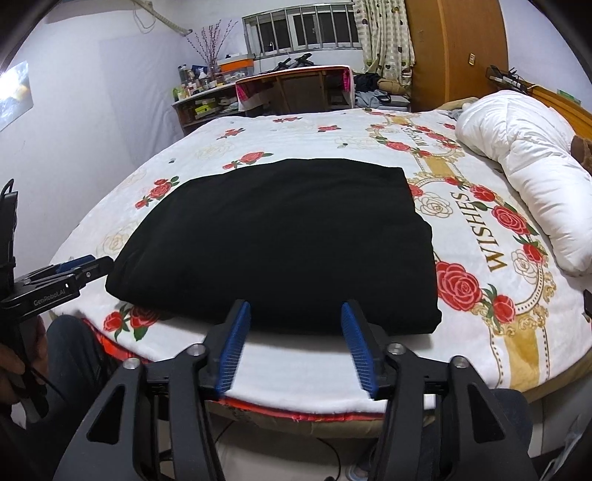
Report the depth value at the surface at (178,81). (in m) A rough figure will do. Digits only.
1.56

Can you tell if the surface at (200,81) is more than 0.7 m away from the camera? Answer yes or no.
Yes.

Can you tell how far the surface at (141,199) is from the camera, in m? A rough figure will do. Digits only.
0.61

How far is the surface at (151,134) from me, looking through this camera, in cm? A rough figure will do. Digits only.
143

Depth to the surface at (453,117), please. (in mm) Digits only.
955

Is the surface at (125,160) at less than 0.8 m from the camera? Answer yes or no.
No.

